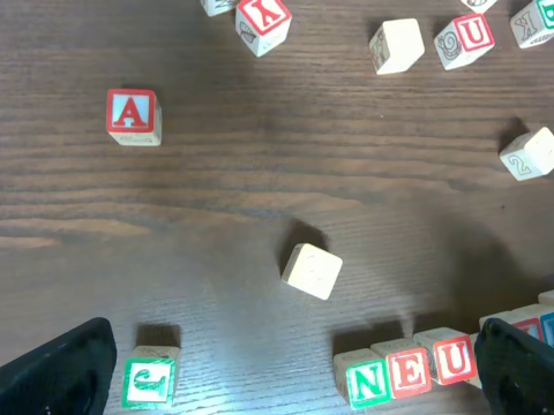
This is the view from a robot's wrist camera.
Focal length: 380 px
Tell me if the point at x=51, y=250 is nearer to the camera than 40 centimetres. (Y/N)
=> Y.
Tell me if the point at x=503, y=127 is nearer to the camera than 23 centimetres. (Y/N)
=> N.
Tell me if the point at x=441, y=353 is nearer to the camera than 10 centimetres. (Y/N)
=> N.
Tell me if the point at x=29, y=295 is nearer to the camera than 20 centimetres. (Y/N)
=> N.
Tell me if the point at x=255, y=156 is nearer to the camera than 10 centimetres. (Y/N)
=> N.
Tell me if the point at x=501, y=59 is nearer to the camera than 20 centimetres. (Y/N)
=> N.
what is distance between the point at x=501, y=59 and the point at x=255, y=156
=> About 24.4 centimetres.
